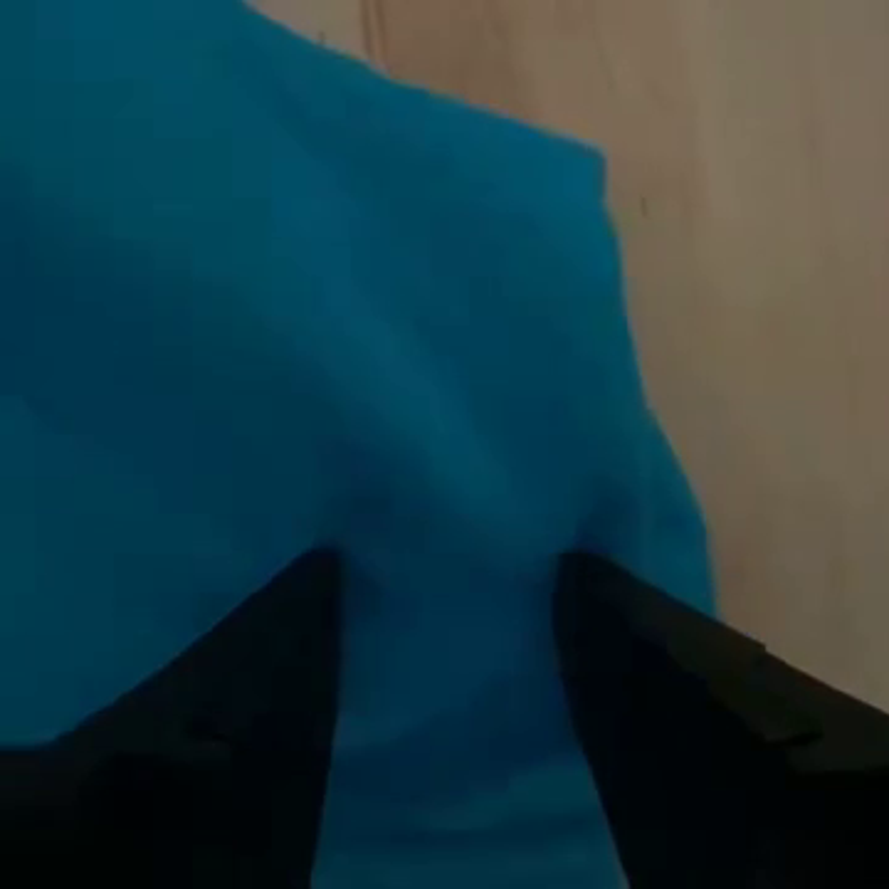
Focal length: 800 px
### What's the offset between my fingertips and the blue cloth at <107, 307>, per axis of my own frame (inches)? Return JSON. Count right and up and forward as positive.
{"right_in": -1.9, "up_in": 1.5, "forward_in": 0.4}

